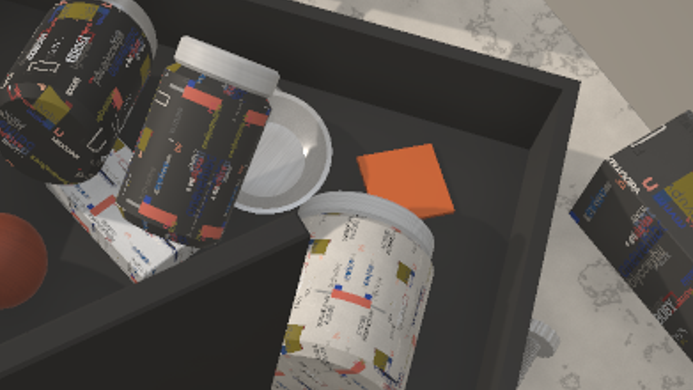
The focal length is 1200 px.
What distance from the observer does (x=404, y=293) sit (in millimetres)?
664

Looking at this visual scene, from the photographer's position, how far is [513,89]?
765mm

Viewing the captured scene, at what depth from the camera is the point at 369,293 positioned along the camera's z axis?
2.134 ft

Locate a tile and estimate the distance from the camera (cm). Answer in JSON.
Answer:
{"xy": [408, 179], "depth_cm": 78.8}

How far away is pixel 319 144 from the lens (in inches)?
28.27

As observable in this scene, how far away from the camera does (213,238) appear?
0.657 m

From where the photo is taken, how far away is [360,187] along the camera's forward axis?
784 millimetres

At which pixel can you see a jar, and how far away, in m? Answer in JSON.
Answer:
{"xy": [73, 87], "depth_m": 0.671}

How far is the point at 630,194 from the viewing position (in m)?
0.733
